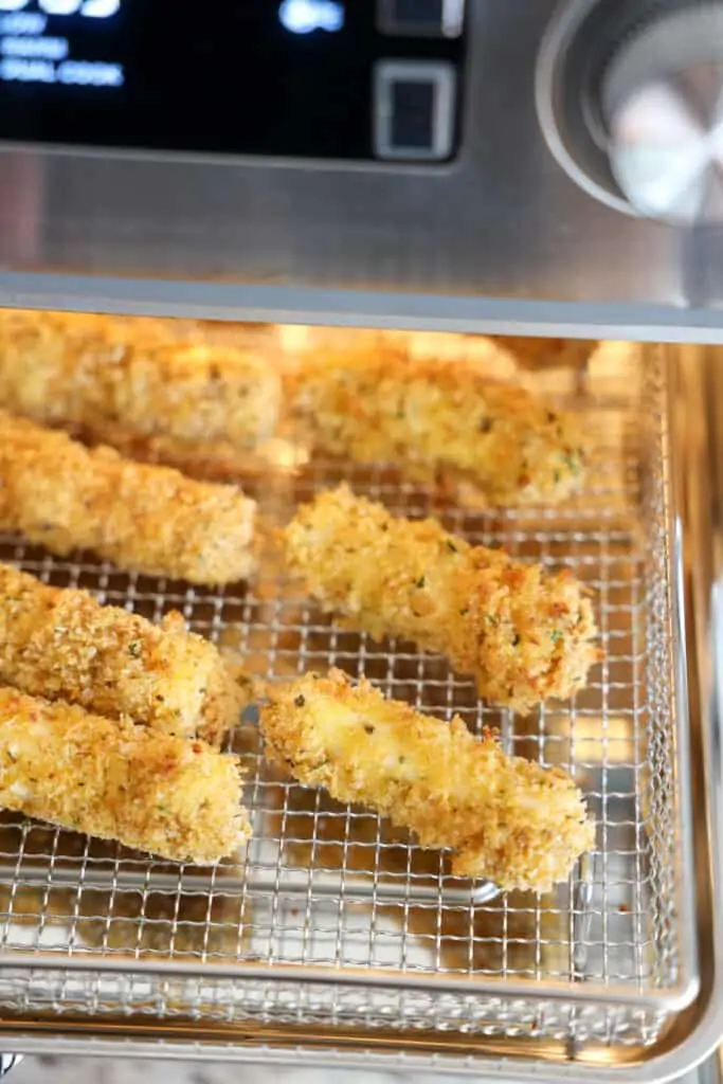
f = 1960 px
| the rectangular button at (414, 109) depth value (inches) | 16.6 |
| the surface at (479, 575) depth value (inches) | 22.4 |
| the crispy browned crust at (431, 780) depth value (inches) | 20.9 |
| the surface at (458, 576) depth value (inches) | 22.6 |
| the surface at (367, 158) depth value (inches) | 16.9 |
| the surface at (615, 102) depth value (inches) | 16.0 |
